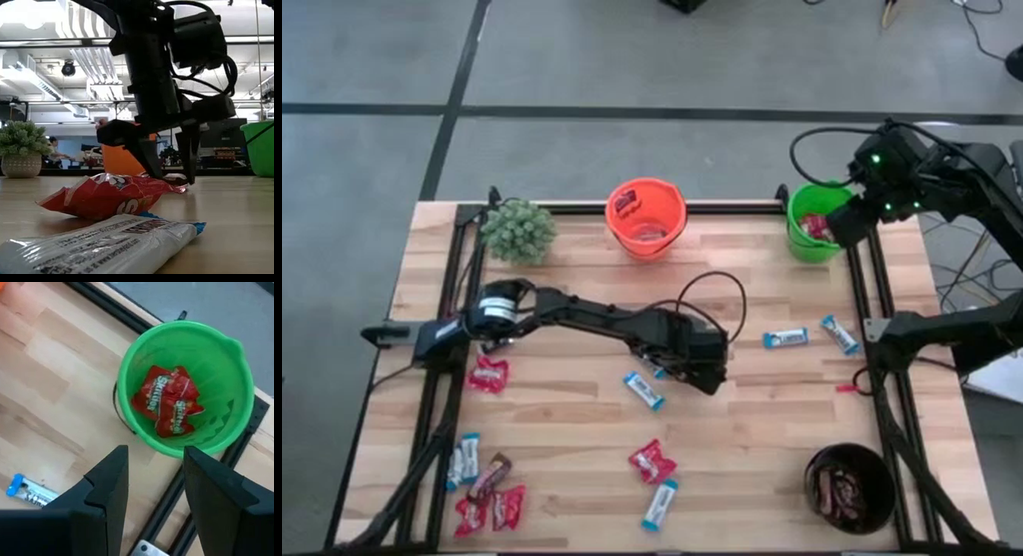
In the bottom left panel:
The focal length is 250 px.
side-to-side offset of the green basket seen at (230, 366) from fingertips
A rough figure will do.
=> right: 11 centimetres
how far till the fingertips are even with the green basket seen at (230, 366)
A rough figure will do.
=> ~23 centimetres
